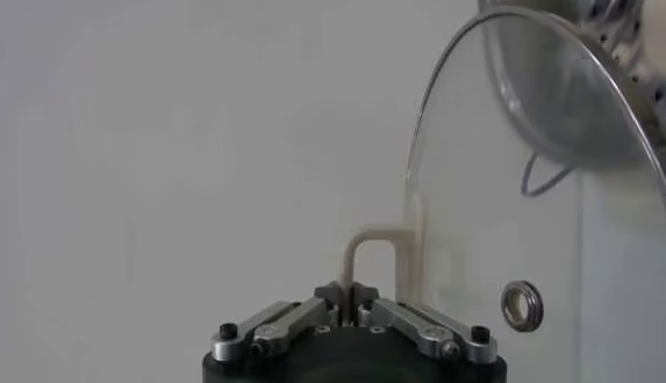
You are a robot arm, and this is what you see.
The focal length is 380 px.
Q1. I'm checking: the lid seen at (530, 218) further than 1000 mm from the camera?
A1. no

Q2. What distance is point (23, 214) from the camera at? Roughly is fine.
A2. around 502 mm

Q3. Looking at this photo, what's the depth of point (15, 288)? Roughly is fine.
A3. around 509 mm

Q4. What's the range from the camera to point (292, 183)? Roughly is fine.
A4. around 504 mm

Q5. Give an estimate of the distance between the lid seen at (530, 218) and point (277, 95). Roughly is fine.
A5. around 379 mm

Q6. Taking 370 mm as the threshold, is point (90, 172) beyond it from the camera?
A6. yes

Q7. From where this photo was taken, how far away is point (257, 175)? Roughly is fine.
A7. around 504 mm

